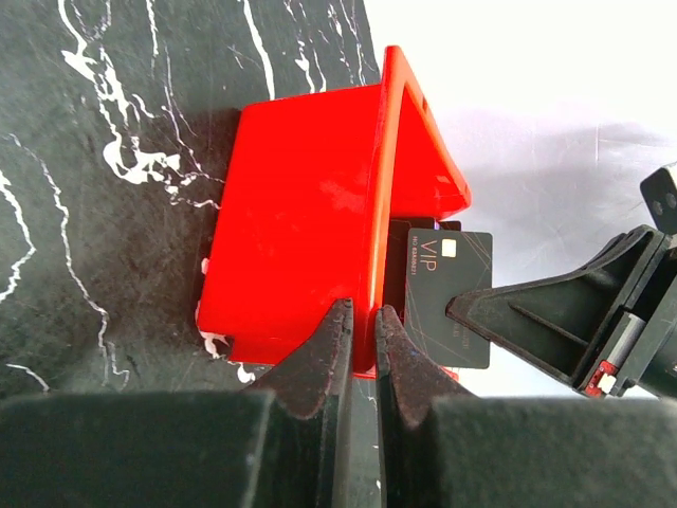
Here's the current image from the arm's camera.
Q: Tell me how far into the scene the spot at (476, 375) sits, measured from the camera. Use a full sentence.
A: Looking through the camera, the spot at (476, 375) is about 0.57m away.
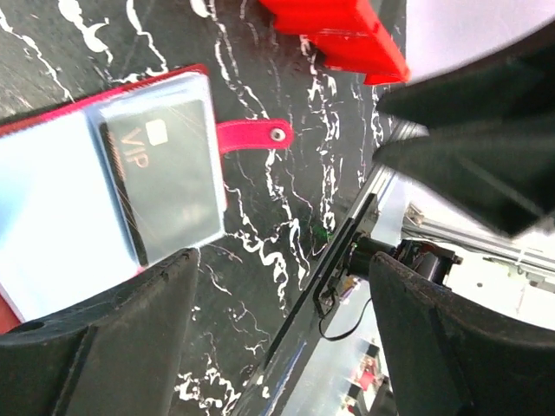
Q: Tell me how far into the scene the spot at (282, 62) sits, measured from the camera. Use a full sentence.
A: Looking through the camera, the spot at (282, 62) is about 0.30m away.
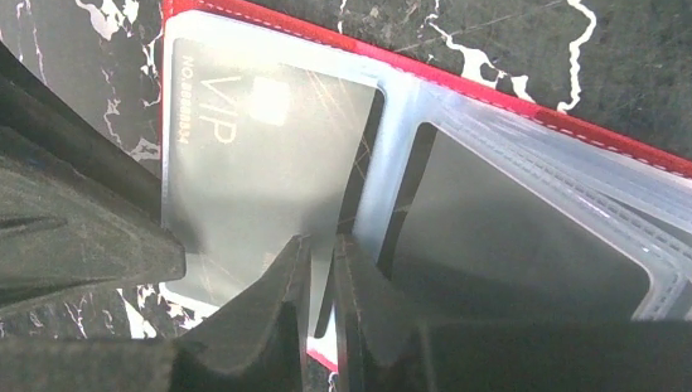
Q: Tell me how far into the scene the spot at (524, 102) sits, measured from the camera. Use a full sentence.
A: Looking through the camera, the spot at (524, 102) is about 0.12m away.
